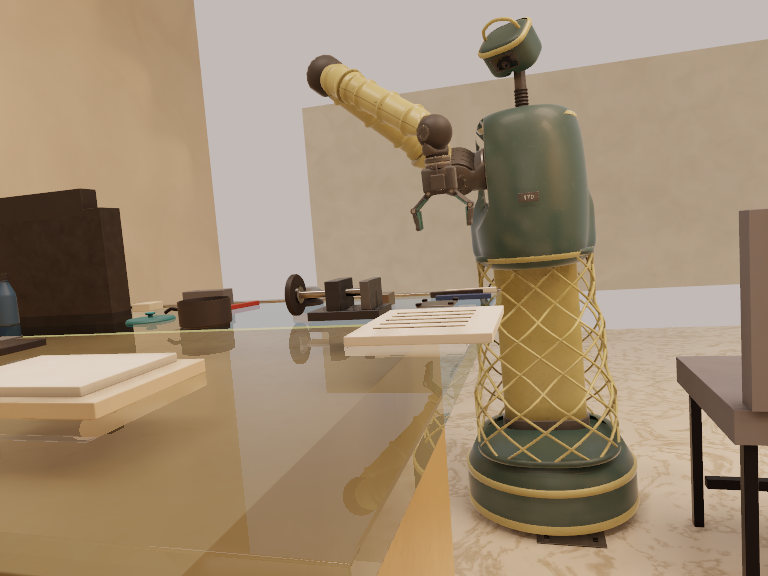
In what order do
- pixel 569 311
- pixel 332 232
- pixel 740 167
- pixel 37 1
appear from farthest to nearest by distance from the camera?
pixel 332 232
pixel 740 167
pixel 37 1
pixel 569 311

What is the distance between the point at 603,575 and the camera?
1.495 m

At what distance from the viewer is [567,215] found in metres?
1.679

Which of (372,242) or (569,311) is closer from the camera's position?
(569,311)

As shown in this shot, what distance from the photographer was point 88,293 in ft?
5.372

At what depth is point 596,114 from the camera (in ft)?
24.581

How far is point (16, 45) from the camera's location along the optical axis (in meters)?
2.061

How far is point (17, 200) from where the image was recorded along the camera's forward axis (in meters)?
1.670

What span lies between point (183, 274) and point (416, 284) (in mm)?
5656

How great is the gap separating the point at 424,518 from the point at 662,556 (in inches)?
34.60

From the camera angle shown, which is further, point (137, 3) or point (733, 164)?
point (733, 164)

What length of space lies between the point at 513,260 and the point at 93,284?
126.5 cm

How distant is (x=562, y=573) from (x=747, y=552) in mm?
463

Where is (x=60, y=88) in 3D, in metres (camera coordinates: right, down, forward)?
(-1.311, -0.809, 2.245)

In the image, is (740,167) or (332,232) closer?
(740,167)

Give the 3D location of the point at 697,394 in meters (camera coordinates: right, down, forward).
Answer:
(0.841, 0.286, 1.486)

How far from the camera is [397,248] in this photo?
8.416m

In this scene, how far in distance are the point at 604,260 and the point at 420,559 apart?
7.293 meters

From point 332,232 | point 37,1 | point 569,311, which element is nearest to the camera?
point 569,311

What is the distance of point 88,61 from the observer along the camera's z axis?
2395 millimetres

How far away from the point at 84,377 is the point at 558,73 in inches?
317.20

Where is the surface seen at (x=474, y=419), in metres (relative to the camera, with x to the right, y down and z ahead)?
(0.460, 0.668, 2.815)

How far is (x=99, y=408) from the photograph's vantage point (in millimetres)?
549
